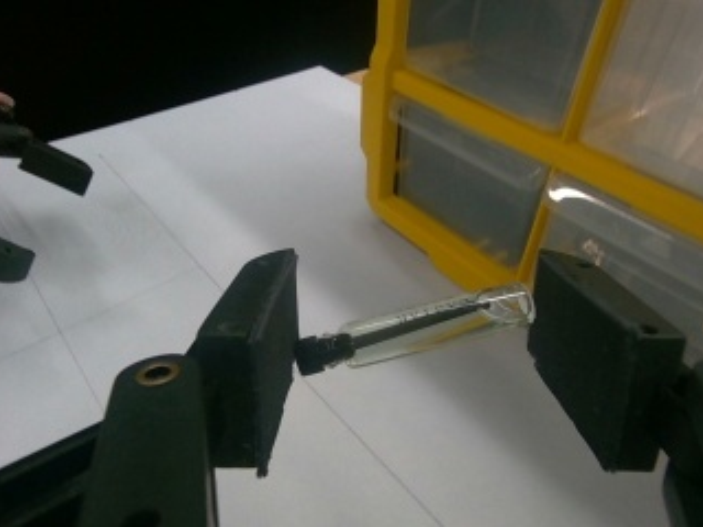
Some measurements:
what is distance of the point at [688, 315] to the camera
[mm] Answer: I'd estimate 216 millimeters.
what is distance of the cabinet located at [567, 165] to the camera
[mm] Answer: I'd estimate 226 millimeters.
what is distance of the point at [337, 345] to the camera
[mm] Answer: I'd estimate 83 millimeters.
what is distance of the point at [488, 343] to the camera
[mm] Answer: I'd estimate 289 millimeters.
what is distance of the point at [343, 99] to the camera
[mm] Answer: I'd estimate 542 millimeters.
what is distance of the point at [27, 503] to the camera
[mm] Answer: I'd estimate 60 millimeters.
